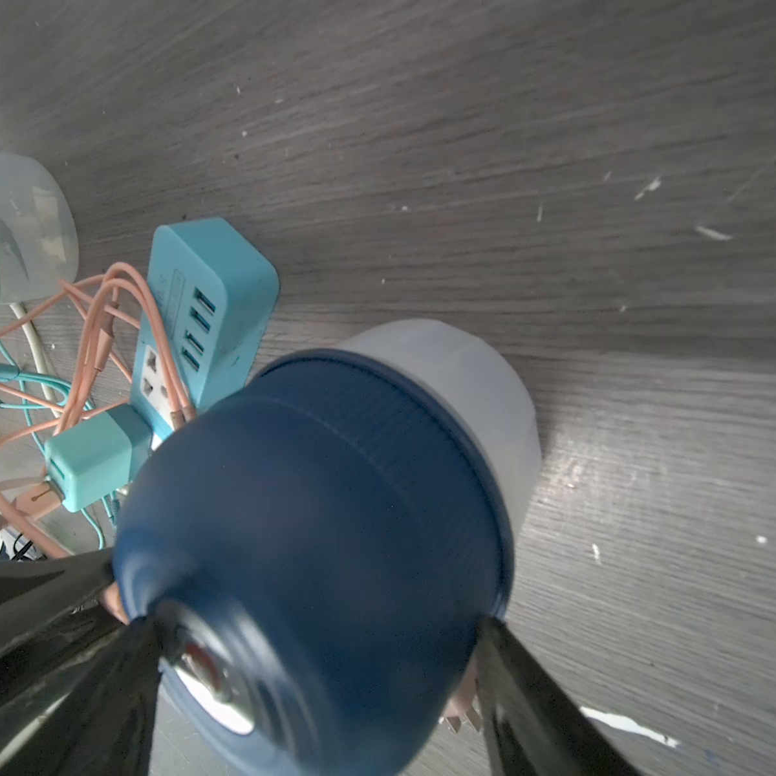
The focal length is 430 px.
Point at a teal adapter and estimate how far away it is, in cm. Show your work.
Position in the image: (95, 456)
Opposite edges: (83, 421), (117, 487)
Span in pixels = √((117 − 83)² + (487 − 421)²) = 74 px
Actual span ≈ 3.7 cm
Distance = focal length × actual span / span in pixels = 430 × 3.7 / 74 = 21.5 cm
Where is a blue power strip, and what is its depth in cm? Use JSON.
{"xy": [211, 279], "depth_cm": 17.7}
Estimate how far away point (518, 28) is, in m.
0.117
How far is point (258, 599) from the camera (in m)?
0.080
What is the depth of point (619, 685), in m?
0.164
